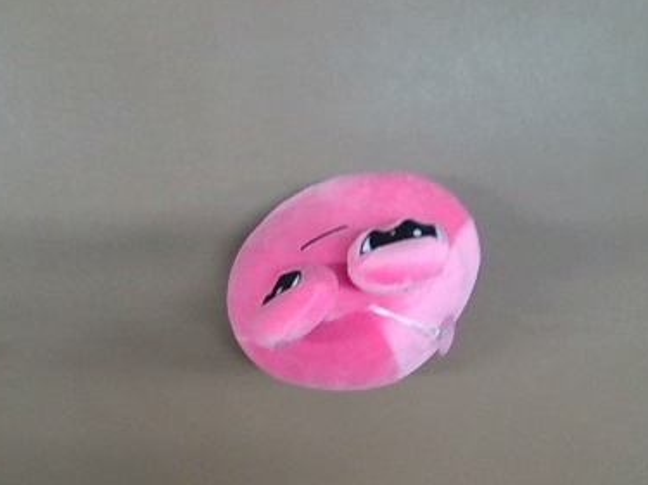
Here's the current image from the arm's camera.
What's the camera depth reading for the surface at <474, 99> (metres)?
0.537m.

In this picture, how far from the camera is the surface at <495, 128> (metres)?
0.540m.

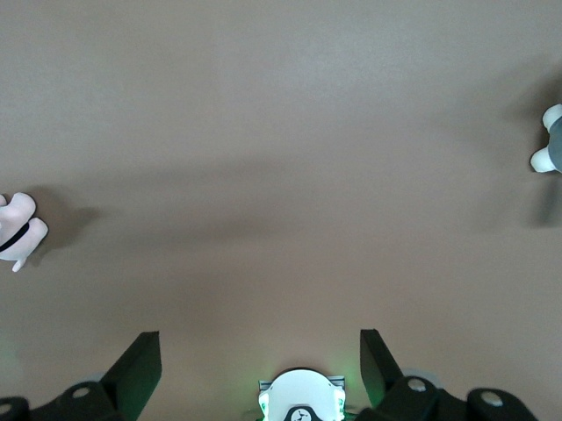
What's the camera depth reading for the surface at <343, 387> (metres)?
0.740m.

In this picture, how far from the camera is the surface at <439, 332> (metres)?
0.691m.

